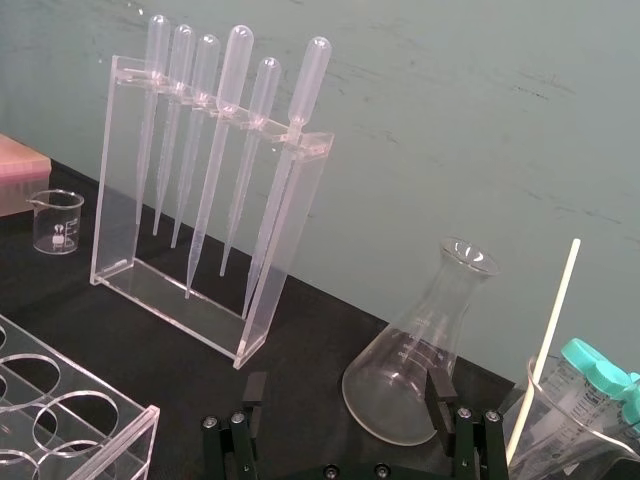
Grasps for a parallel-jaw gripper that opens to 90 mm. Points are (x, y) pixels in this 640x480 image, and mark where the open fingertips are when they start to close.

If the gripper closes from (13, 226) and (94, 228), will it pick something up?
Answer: Yes

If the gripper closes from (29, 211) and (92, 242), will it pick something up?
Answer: Yes

